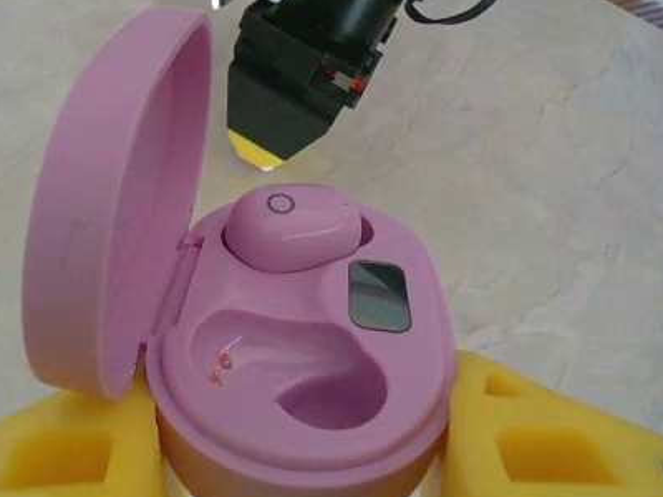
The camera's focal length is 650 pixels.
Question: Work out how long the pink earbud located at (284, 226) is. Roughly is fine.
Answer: about 2 centimetres

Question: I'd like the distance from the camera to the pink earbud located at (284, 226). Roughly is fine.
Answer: about 9 centimetres

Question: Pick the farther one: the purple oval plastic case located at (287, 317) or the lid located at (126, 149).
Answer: the purple oval plastic case

